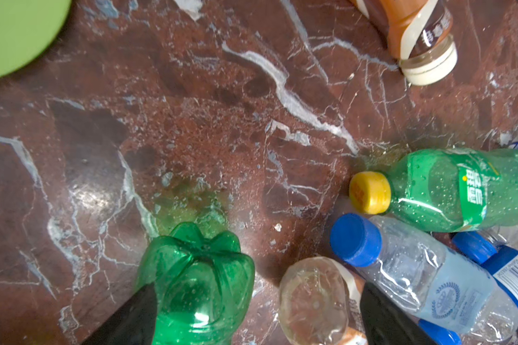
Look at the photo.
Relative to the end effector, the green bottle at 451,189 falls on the right.
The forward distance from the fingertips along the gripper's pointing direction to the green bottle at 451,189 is 7.5 cm.
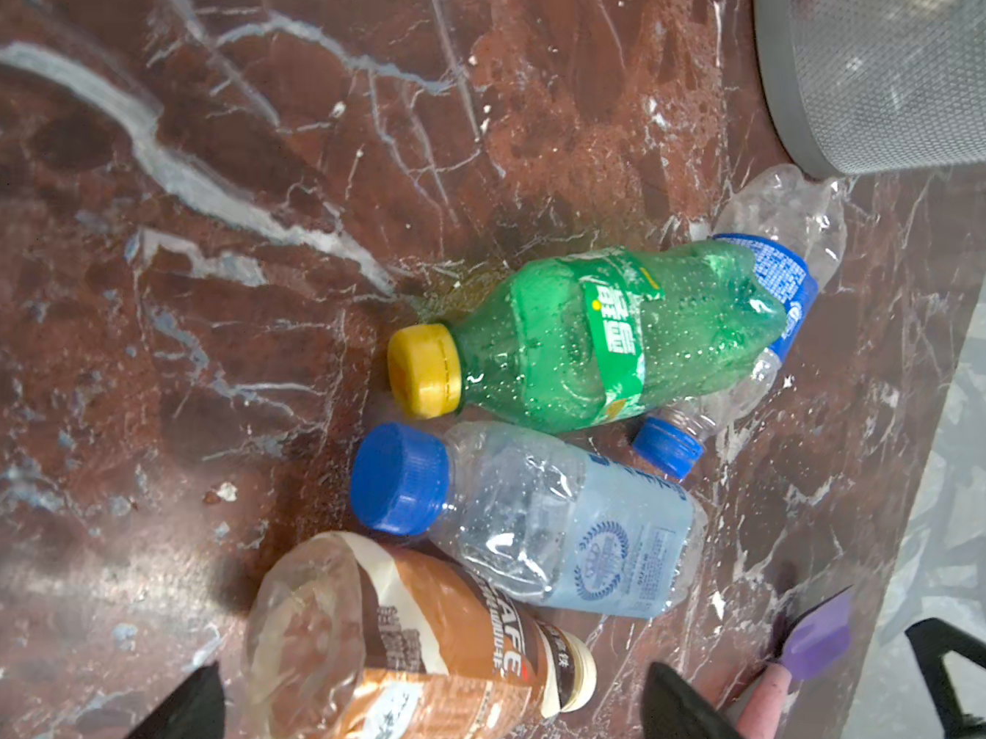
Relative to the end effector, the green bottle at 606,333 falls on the right.
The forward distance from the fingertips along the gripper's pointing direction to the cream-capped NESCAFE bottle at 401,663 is 2.4 cm.
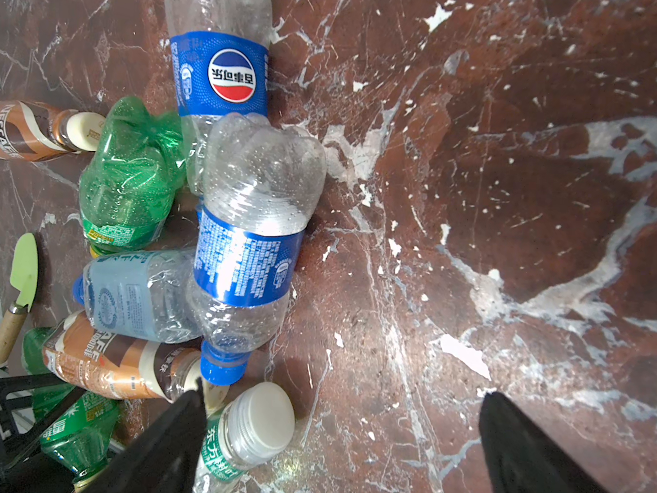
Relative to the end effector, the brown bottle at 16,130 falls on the left.
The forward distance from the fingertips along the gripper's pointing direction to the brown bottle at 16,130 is 25.3 cm.
